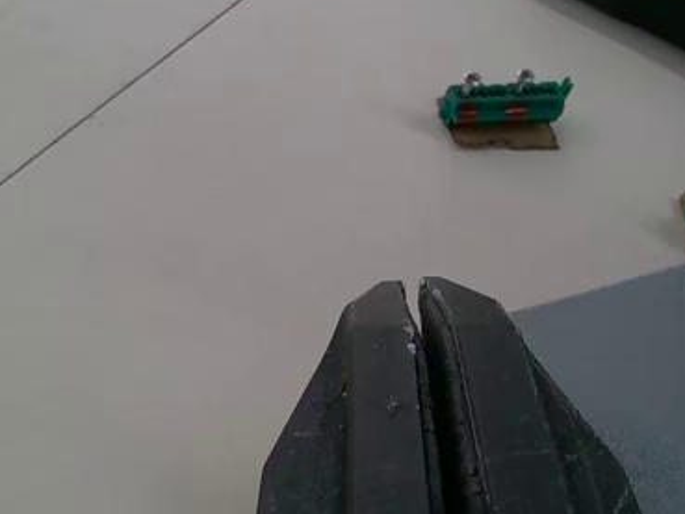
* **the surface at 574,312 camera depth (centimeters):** 13.5
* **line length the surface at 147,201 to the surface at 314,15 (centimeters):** 11.2
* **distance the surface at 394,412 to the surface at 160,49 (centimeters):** 22.2
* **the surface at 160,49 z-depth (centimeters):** 25.9
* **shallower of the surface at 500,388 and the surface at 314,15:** surface at 500,388
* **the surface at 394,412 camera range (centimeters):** 6.7
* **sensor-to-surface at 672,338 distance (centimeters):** 12.8
